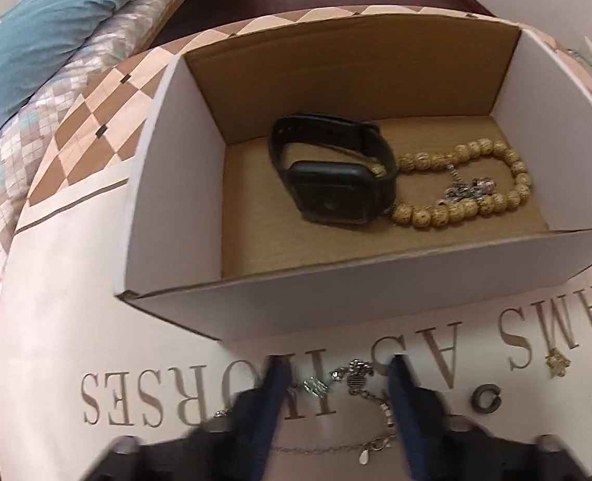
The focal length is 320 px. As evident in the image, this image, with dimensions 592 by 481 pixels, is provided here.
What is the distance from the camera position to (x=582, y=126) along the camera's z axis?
90mm

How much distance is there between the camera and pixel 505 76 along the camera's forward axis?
139 millimetres

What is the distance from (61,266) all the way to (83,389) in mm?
87

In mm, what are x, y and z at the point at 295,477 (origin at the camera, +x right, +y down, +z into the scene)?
(-3, 96, 105)

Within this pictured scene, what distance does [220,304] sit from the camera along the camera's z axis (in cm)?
8.4

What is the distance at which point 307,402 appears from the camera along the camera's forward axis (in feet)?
0.391

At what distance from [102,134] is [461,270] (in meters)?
0.285

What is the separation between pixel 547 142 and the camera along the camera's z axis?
119 millimetres

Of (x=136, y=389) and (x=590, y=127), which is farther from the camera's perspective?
(x=136, y=389)

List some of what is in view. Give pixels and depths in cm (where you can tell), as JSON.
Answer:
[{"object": "printed blanket", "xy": [12, 174]}, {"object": "watch", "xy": [333, 186], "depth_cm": 12.6}, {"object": "thin silver chain", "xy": [359, 379]}, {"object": "open box", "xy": [176, 291], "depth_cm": 7.3}]

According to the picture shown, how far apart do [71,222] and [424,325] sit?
0.239 metres

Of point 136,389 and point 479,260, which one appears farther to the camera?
point 136,389

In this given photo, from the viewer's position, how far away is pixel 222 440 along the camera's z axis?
6.9 centimetres

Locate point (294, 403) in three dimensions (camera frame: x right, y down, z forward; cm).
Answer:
(-0.2, 6.7, 12.0)

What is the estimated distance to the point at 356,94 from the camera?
0.159 meters

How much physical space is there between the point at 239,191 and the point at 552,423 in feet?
0.640

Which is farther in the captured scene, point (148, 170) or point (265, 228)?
point (265, 228)

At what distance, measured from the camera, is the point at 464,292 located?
4.10 inches
